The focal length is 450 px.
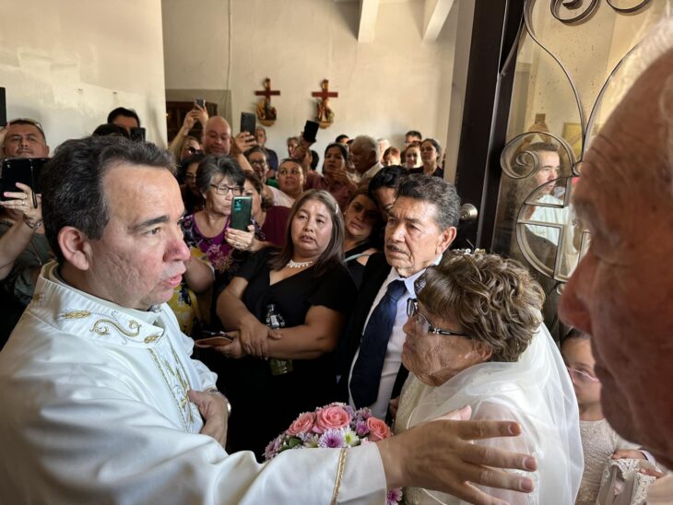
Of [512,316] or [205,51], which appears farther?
[205,51]

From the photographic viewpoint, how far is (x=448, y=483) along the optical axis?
893 millimetres

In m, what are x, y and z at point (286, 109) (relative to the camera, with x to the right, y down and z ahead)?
(-1.22, -3.48, 10.92)

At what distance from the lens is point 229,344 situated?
2.45 m

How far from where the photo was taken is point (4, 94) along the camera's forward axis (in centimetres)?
340

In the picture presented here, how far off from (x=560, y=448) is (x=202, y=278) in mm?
2149

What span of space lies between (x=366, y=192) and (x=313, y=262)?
28.2 inches

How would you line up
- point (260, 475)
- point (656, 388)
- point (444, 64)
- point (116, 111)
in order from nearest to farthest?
point (656, 388) → point (260, 475) → point (116, 111) → point (444, 64)

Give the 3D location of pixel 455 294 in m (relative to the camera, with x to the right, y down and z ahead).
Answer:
(0.39, 0.14, 1.47)

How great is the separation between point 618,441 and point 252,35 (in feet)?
36.6

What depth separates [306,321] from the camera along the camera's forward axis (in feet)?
7.95

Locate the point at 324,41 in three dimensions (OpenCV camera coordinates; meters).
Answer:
(-0.29, -4.98, 10.64)

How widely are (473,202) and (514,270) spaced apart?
21.8 inches

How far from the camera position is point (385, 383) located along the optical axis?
6.91 ft

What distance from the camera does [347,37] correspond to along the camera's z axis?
10633mm

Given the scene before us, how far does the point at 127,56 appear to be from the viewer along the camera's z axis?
550 cm

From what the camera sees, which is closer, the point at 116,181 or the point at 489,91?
the point at 116,181

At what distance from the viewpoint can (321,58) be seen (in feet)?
35.1

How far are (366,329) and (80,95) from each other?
4320mm

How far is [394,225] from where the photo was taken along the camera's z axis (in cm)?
222

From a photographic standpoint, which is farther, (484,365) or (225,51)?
(225,51)

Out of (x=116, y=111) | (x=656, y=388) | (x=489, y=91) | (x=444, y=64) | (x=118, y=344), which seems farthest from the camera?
(x=444, y=64)

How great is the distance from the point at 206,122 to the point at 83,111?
1.29 metres
